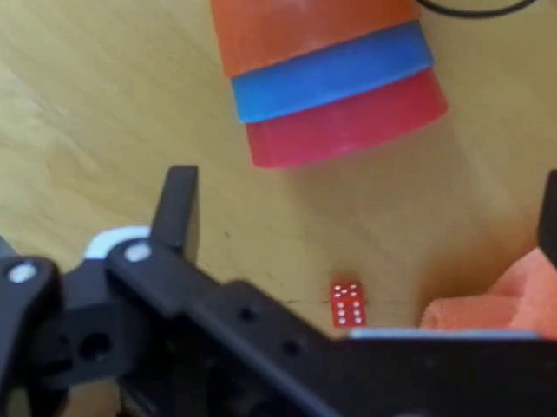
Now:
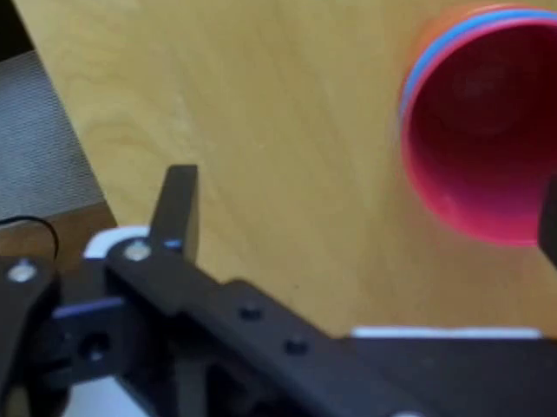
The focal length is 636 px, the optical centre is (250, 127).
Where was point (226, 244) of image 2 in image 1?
[135, 220]
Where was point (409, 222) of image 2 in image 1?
hidden
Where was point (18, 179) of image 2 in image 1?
hidden
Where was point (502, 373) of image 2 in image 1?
on the gripper
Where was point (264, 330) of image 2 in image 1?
on the gripper
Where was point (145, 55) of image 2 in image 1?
out of view
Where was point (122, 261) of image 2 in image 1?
on the gripper
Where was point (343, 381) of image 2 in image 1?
on the gripper
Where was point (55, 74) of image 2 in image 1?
out of view
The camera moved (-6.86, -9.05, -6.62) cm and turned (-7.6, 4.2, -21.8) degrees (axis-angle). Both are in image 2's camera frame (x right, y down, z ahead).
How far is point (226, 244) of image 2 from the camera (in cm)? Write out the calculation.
Same point in image 1: (135, 220)
Lens distortion: small
Corrected for the turn = (135, 220) rotated by (7.6, -4.2, 21.8) degrees = (77, 79)
Shift in y = 79 − 244 = -165 px
Pixels from centre = 79 − 127 = -48 px
Depth = (focal length × move down − pixels from centre × move ahead) / shift = (636 × (-9.05) − (-48) × (-6.62)) / (-165) = (-5755.8 − 317.76) / (-165) = -6073.56 / (-165) = 36.8 cm
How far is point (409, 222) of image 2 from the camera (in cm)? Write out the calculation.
Same point in image 1: hidden, so can't triangulate
Estimated depth ≈ 34.5 cm
